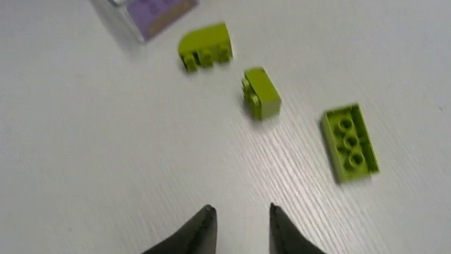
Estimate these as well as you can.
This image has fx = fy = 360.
Which of the lego @ <347, 141> or the curved lime brick @ <205, 45> could be slid right, as the camera sees it, without getting any closer to the other? the lego
Turn this photo 90° to the right: does the curved lime brick @ <205, 45> end up below or above the lego @ <347, 141>? above
